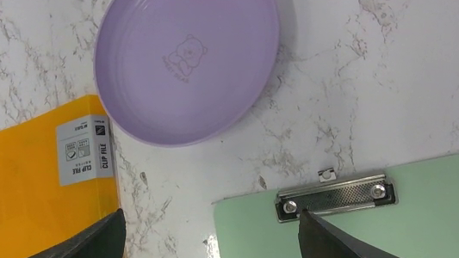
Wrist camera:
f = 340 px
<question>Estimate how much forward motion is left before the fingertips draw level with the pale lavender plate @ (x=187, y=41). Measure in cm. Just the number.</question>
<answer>25.1</answer>
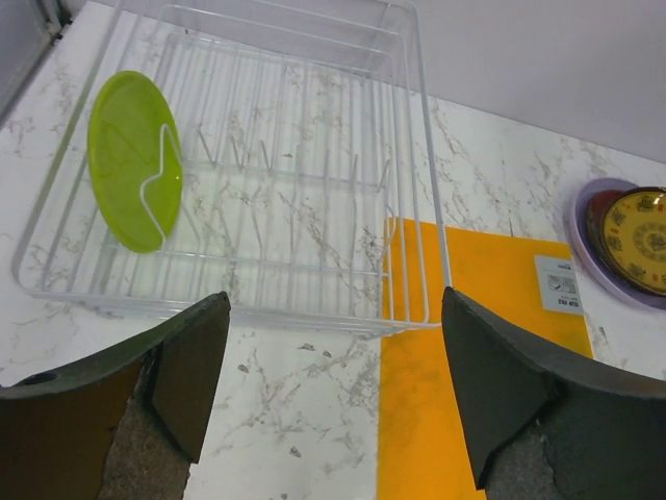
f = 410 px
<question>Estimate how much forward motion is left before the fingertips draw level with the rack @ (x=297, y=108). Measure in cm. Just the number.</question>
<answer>39.4</answer>
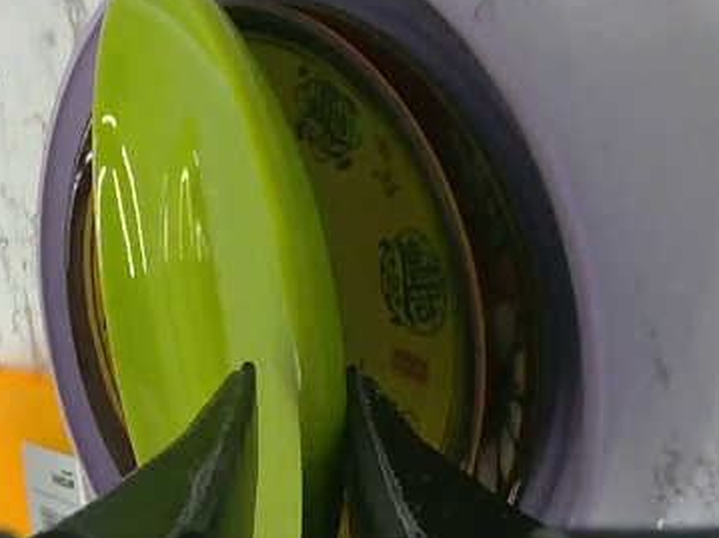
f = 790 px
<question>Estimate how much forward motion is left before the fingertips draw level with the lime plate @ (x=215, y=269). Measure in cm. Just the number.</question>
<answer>3.5</answer>
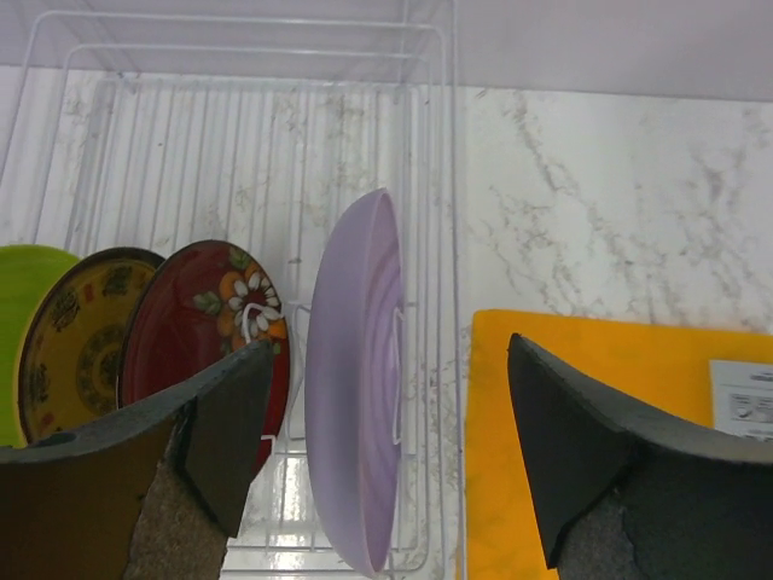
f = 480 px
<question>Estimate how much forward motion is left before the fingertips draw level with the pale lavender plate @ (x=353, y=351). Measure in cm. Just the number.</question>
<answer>1.3</answer>
